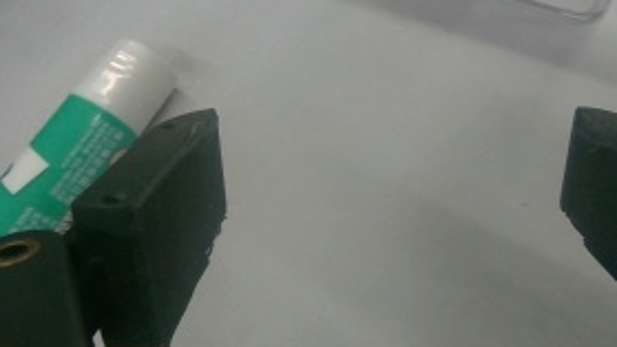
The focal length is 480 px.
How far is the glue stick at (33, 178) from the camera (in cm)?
13.9
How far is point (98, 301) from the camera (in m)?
0.069
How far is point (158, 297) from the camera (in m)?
0.071
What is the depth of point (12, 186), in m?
0.141
